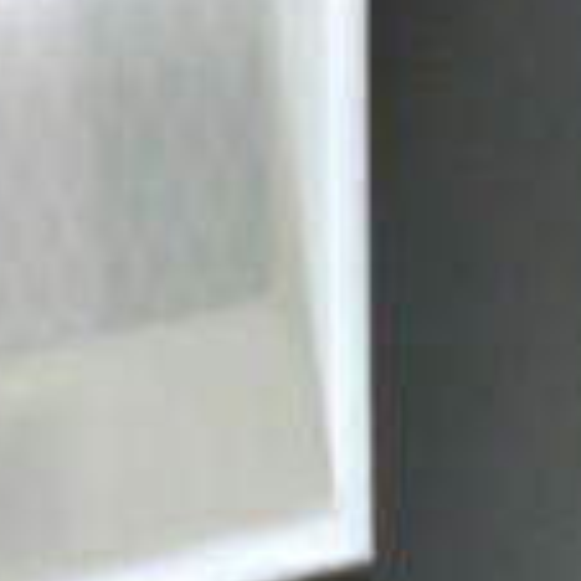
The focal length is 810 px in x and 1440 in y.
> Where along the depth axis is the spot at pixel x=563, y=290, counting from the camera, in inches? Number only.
6.0
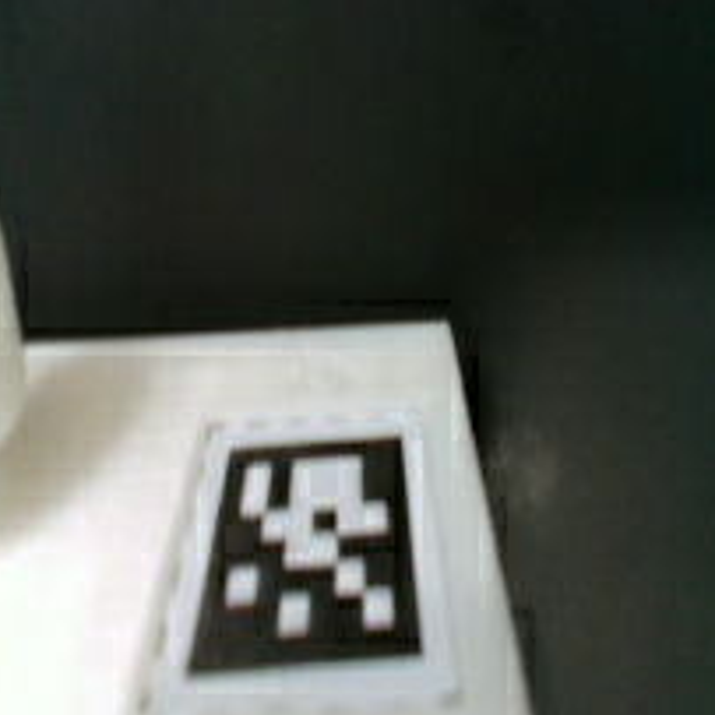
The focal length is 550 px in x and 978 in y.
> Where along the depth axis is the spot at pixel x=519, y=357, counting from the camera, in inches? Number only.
3.3
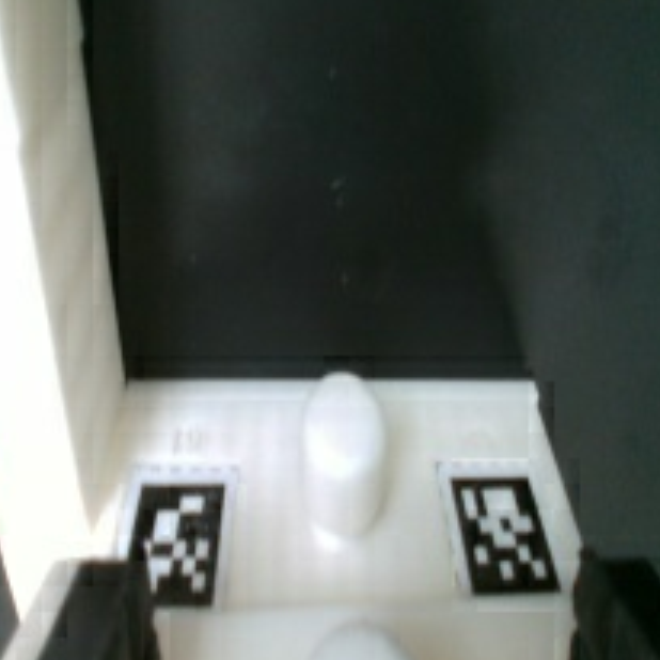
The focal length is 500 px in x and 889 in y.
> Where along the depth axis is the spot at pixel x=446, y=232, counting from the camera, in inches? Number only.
5.0
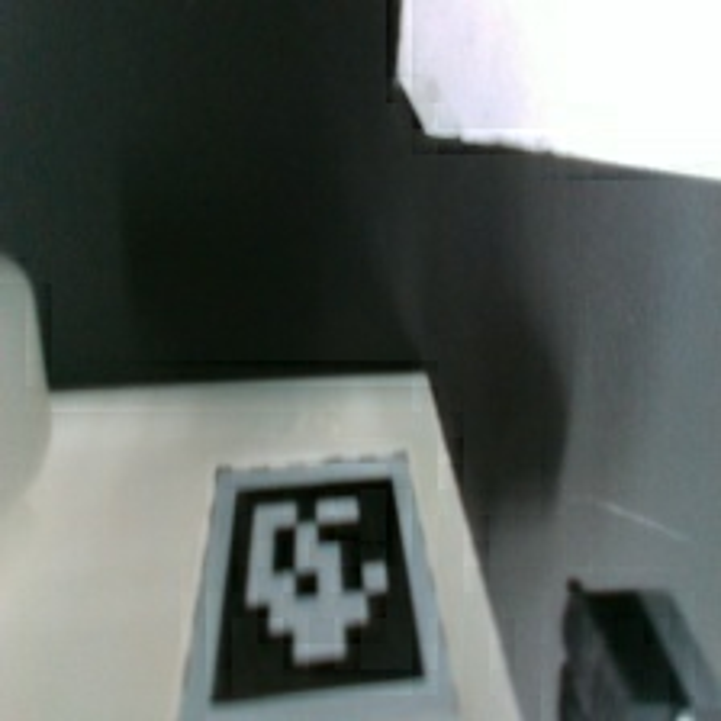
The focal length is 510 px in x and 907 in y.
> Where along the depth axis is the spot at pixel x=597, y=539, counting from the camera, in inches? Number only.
3.7
